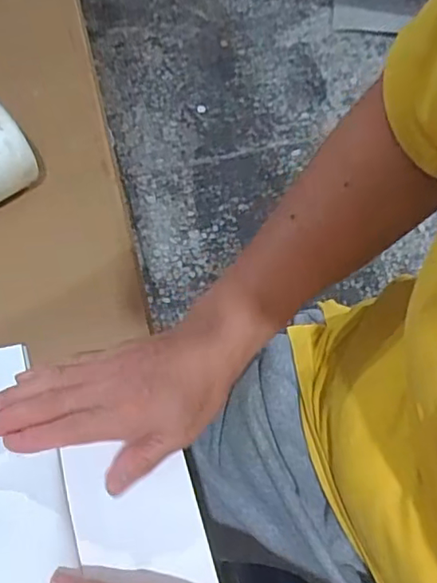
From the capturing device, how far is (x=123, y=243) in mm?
463

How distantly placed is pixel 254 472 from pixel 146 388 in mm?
165

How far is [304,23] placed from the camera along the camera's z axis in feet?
5.589

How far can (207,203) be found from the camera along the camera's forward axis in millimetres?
1382

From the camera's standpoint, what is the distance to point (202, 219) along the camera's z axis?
1354 mm

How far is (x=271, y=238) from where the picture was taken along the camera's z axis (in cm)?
37.6

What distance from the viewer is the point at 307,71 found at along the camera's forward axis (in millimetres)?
1622

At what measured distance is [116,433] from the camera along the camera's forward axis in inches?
13.16

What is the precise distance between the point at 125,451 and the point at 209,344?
8.5cm

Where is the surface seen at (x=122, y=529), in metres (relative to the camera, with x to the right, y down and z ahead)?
(-0.065, 0.162, 0.349)

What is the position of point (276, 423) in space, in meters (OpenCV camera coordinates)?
(0.046, 0.111, 0.450)

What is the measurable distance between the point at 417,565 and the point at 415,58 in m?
0.281

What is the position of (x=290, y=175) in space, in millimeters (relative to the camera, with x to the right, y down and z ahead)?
(160, -243, 1445)

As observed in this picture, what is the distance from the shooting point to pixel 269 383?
46.5 centimetres

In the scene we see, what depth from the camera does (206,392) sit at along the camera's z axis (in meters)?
0.347

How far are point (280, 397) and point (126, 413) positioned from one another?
0.160 meters
